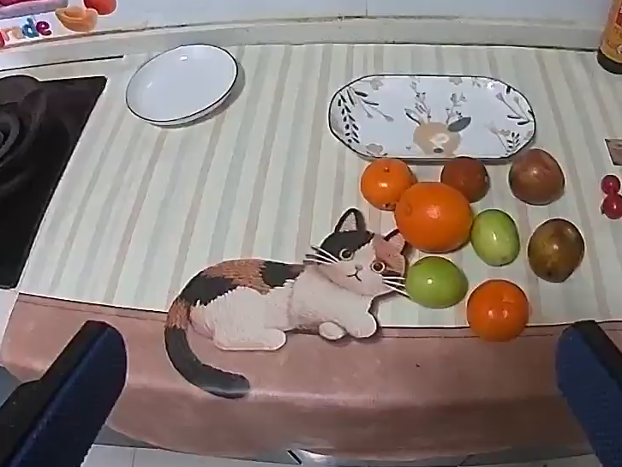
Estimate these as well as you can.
Judging by the image, how wide do you think the round white plate at pixel column 174, row 88 is (inches)? Tell me briefly. Approximately 6.9 in.
Need to know how long the oval patterned dish at pixel column 427, row 119 is before moving on. Answer in inches. Tell me briefly. around 10.8 in
Work out how far the round white plate at pixel column 174, row 88 is from the camera's viewpoint. Answer in inches. Tell me briefly. Maybe 30.3 in.
Estimate the camera's range to the oval patterned dish at pixel column 427, row 119. Answer in inches. Tell me briefly. Depth: 27.4 in.
